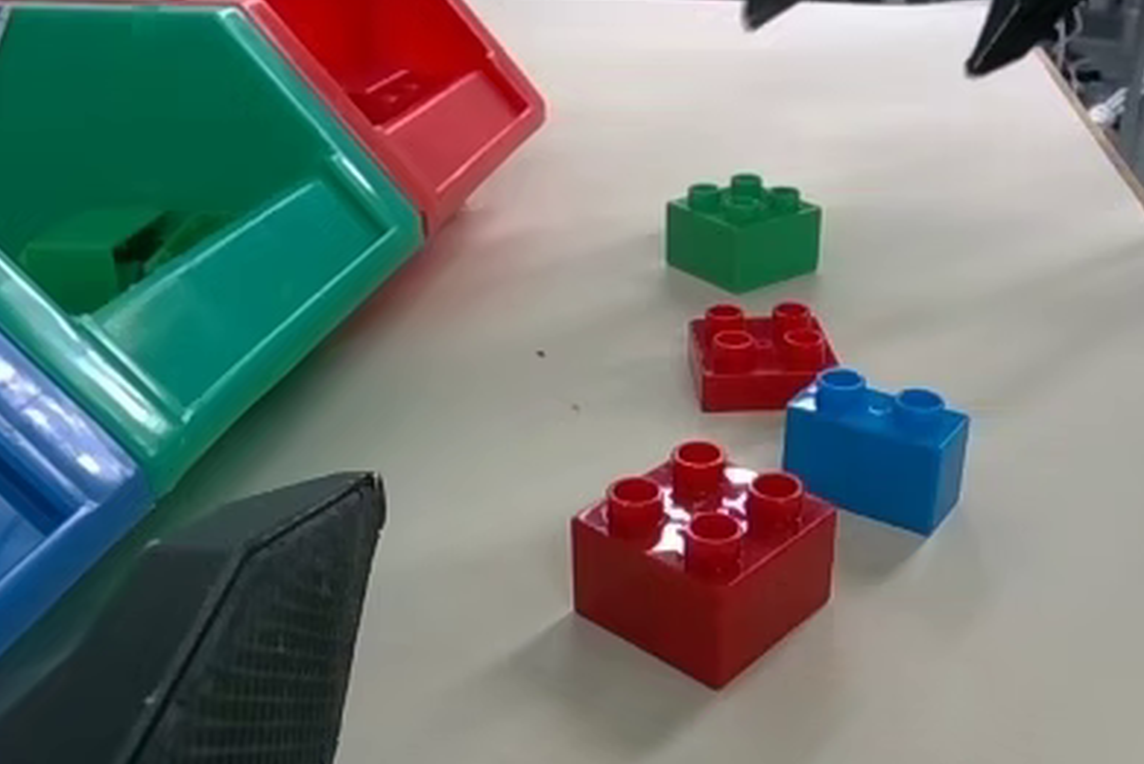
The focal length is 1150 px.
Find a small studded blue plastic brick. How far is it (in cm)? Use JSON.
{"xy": [873, 452], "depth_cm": 22.5}
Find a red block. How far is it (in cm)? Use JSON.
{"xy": [703, 554], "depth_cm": 18.1}
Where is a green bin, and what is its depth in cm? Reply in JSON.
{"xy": [144, 197], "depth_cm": 28.7}
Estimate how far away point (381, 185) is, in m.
0.286
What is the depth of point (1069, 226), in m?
0.371
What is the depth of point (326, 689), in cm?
8.7
